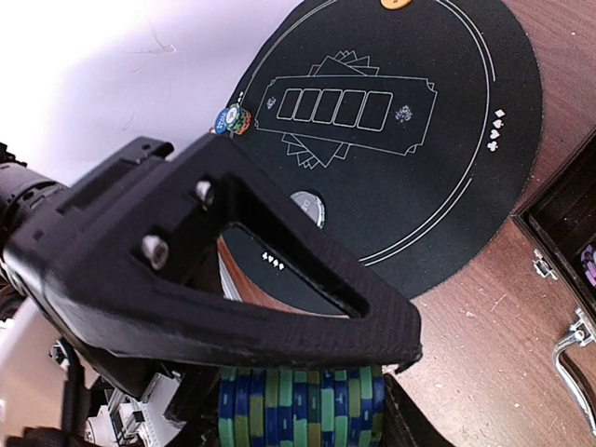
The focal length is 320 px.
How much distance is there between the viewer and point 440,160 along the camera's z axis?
10.47 inches

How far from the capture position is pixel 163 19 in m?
0.406

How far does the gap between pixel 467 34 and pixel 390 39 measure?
0.094 metres

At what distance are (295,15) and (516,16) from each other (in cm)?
34.9

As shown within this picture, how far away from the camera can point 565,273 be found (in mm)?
159

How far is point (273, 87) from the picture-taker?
0.450m

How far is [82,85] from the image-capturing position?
41.6cm

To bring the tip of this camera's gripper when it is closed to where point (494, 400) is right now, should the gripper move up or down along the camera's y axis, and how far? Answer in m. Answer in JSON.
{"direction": "down", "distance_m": 0.093}

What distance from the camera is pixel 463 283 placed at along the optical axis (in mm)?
238

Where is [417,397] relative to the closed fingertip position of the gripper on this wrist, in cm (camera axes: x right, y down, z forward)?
(10.2, 10.4, 15.0)

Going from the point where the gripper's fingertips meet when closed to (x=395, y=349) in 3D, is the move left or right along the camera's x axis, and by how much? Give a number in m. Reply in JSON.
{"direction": "right", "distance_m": 0.019}

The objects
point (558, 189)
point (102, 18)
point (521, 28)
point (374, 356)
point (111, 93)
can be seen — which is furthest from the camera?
point (111, 93)

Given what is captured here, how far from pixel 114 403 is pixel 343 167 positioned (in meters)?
0.925

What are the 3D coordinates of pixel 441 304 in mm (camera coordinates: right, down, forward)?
(119, 72, 247)

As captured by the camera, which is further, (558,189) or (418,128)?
(418,128)

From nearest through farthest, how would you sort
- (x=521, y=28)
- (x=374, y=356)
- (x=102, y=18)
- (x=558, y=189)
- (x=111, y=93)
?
(x=374, y=356) → (x=558, y=189) → (x=521, y=28) → (x=102, y=18) → (x=111, y=93)

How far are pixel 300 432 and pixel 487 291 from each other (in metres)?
0.219

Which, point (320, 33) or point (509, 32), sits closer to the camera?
point (509, 32)

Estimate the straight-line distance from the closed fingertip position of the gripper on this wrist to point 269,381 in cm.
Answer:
2.8

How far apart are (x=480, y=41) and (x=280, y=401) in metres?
0.339

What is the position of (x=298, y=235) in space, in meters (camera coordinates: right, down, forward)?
(-0.001, 0.004, 0.081)

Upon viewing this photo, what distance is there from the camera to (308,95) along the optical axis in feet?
1.294

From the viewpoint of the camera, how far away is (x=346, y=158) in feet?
1.106

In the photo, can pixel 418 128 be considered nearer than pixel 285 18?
Yes

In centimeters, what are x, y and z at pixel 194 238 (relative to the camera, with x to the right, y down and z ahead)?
(-2.7, 0.5, 7.4)

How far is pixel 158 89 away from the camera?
49.5 centimetres

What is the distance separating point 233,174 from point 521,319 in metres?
0.241
